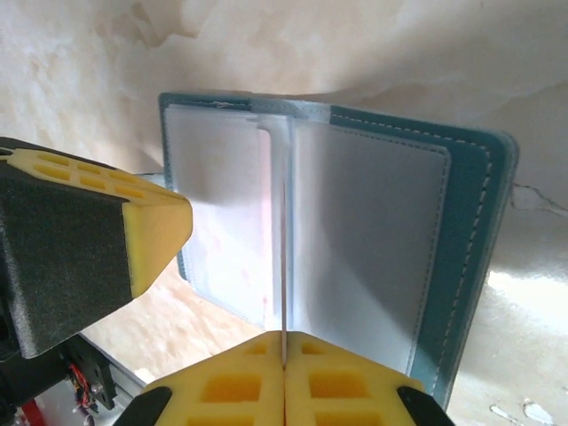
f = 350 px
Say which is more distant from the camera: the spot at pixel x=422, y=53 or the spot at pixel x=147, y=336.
the spot at pixel x=147, y=336
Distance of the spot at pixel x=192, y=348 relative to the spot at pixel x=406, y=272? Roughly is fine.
17 cm
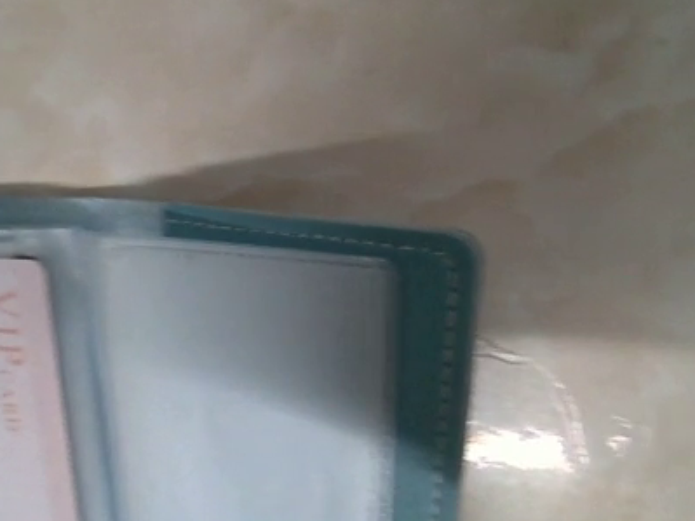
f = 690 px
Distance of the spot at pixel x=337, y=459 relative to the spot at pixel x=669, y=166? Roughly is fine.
8 cm
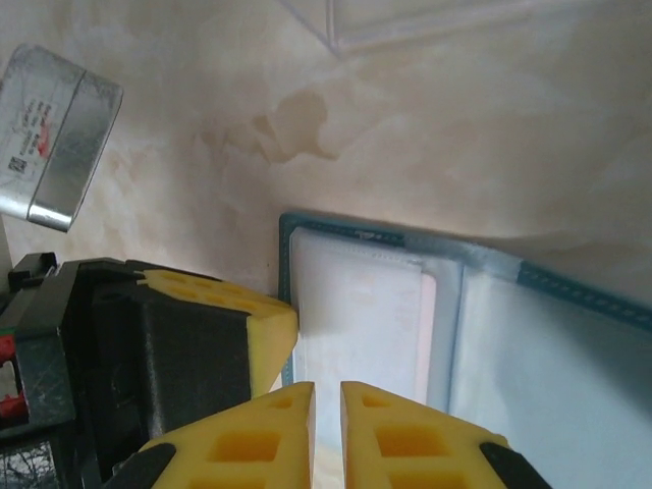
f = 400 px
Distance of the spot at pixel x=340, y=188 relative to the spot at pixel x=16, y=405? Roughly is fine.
12 cm
